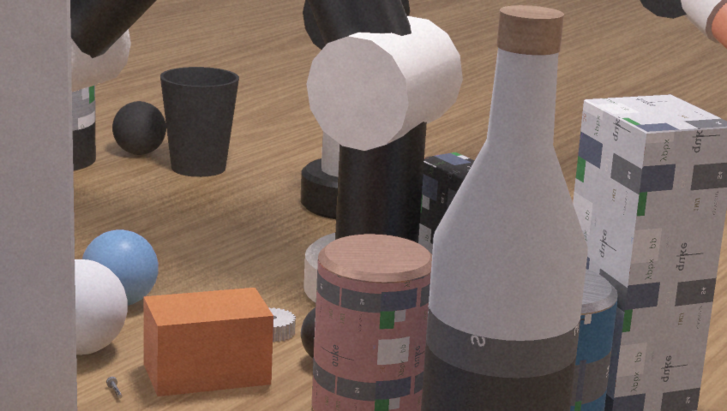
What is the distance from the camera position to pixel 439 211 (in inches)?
43.94

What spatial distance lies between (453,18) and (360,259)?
127.1 centimetres

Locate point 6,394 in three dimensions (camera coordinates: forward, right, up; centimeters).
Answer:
(79.3, -20.0, -10.6)

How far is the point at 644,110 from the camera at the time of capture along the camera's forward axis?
86.1 cm

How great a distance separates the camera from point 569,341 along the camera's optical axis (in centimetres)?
69.3

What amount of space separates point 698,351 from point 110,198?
59.7 centimetres

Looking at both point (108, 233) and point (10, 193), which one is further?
point (108, 233)

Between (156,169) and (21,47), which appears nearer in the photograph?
(21,47)

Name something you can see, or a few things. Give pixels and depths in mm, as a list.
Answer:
- ball (126, 261): 1027 mm
- can (370, 324): 861 mm

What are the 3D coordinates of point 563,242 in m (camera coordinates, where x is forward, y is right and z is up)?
(0.674, 0.095, -0.018)

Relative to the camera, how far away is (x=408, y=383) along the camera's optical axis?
34.76 inches

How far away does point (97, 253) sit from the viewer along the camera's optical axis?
1030 millimetres

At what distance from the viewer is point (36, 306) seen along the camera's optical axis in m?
0.79

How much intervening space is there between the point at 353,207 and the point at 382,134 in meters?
0.07

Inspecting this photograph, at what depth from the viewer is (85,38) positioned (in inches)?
44.86

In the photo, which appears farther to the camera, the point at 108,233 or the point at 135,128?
the point at 135,128

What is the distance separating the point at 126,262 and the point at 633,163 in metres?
0.39

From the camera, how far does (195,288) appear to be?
109.7 centimetres
